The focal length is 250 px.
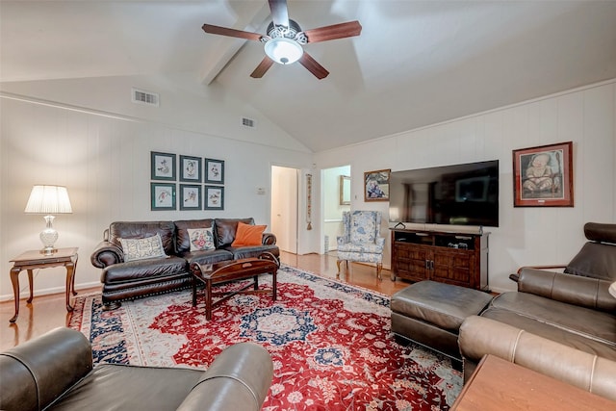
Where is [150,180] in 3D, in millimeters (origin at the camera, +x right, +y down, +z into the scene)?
(-2511, -399, 3965)

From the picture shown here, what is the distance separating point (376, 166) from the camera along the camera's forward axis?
4.80m

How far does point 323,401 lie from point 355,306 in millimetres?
1395

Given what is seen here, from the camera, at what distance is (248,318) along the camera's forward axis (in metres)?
2.50

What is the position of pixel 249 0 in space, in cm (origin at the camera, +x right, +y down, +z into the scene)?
(-62, -217, 263)

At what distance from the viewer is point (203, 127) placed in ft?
14.7

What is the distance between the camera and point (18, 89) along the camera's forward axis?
303 cm

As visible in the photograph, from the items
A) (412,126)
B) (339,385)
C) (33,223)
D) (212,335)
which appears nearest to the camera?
(339,385)

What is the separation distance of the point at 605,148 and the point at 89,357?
179 inches

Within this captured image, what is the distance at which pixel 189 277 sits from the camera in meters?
3.22

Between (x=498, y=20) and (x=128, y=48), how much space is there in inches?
158

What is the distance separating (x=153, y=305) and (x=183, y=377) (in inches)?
87.8

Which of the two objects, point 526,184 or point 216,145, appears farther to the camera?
point 216,145

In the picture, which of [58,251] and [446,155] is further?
[446,155]

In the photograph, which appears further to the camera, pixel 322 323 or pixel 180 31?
pixel 180 31

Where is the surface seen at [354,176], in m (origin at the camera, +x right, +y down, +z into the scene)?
(0.98, -0.60, 5.20)

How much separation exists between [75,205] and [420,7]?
187 inches

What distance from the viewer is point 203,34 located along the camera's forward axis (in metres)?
3.13

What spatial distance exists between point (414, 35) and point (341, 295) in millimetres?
3080

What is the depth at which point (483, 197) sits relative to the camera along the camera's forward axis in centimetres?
318

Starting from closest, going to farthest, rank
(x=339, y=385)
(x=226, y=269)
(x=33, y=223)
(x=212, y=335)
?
(x=339, y=385)
(x=212, y=335)
(x=226, y=269)
(x=33, y=223)

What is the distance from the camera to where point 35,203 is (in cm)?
274

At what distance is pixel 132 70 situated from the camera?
3.64 meters
